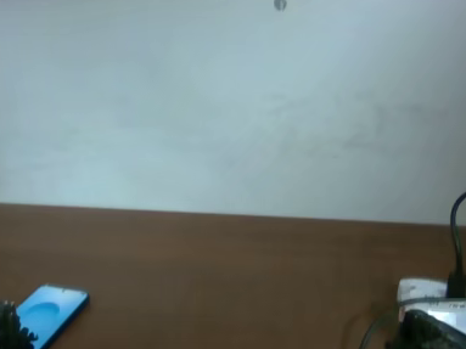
Question: how far ahead along the gripper direction is the socket at column 441, row 304
Answer: 224 millimetres

Question: Does the end effector have to travel left to line up with the socket at column 441, row 304? Reply YES or NO.
Answer: NO

